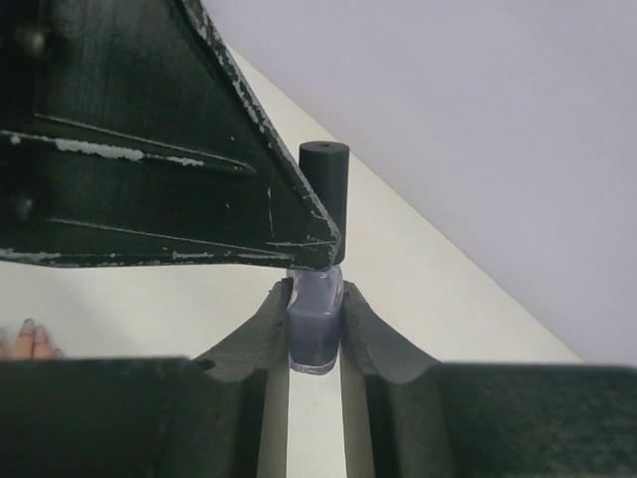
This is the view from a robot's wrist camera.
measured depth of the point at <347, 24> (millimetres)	633
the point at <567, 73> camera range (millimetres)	520
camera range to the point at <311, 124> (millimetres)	760
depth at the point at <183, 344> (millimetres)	455
